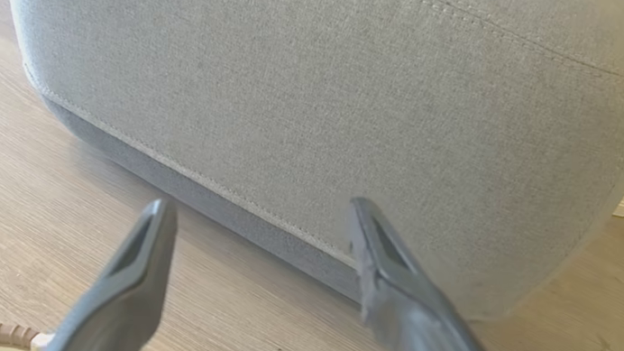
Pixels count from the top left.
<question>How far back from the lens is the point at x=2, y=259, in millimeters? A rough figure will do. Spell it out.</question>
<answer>Four hundred twenty-eight millimetres</answer>
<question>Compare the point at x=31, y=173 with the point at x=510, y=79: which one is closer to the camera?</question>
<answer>The point at x=510, y=79</answer>
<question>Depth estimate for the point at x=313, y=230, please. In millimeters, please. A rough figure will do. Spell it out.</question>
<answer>Three hundred ninety-four millimetres</answer>
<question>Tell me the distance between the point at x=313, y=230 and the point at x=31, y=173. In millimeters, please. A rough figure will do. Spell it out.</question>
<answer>Three hundred sixty-nine millimetres</answer>
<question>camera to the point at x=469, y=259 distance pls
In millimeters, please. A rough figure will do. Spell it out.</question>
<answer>Three hundred forty-seven millimetres</answer>
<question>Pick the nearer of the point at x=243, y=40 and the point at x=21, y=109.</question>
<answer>The point at x=243, y=40</answer>
